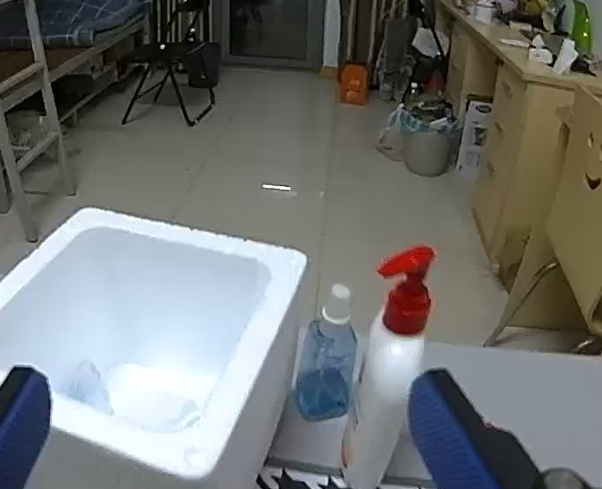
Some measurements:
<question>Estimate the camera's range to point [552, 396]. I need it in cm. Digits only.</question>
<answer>46.0</answer>
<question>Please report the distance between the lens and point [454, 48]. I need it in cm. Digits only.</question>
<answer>267.4</answer>
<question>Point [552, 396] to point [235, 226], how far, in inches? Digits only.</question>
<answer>65.5</answer>
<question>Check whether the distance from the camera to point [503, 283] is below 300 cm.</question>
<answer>Yep.</answer>
